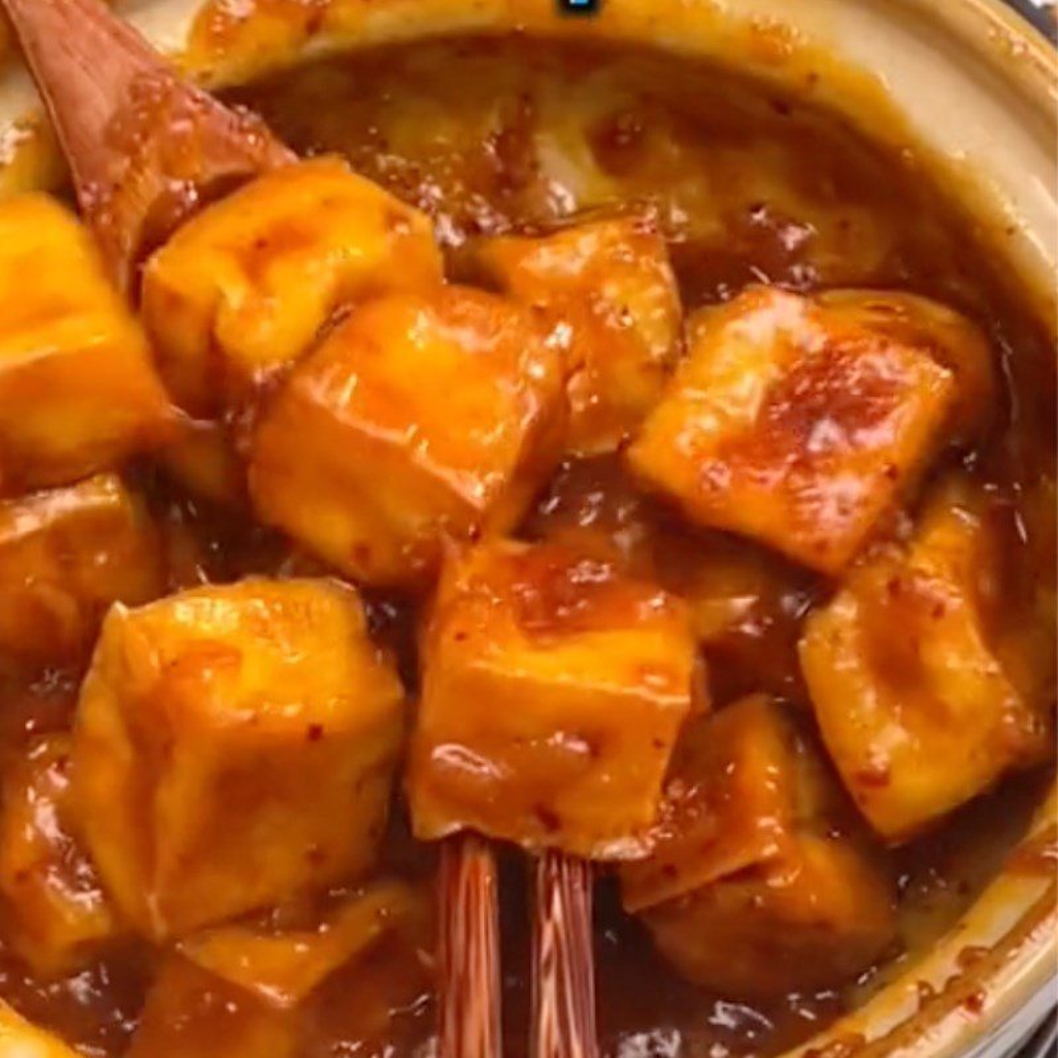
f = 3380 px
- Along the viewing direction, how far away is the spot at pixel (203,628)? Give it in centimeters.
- 29.8 centimeters
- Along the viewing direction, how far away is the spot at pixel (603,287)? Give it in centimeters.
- 32.0 centimeters
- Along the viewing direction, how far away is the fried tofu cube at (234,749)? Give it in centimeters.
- 29.3 centimeters
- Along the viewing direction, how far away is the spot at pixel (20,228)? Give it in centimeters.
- 31.0 centimeters
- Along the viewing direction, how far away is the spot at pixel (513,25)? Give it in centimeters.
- 32.5 centimeters
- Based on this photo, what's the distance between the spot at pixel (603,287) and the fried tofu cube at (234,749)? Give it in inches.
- 2.3 inches
